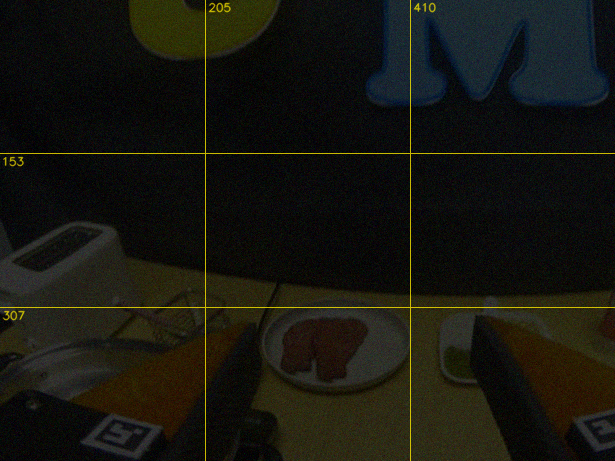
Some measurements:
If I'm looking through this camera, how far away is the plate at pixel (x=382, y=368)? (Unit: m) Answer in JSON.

{"value_m": 0.553}

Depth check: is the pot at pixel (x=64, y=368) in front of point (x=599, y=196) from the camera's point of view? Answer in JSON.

{"value": true}

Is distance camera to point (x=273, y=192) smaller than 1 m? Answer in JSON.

{"value": true}

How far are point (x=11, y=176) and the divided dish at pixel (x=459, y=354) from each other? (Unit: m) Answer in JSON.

{"value_m": 0.905}

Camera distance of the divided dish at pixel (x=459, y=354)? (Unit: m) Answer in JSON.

{"value_m": 0.542}

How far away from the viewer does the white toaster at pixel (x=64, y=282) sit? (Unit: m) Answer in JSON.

{"value_m": 0.508}

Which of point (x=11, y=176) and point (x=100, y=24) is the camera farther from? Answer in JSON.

{"value": "point (x=11, y=176)"}

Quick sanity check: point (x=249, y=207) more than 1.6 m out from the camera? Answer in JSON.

{"value": false}

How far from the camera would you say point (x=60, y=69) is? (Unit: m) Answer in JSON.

{"value_m": 0.673}

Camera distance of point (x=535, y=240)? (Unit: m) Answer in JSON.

{"value_m": 0.597}

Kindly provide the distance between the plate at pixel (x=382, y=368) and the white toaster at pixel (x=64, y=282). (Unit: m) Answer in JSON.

{"value_m": 0.444}

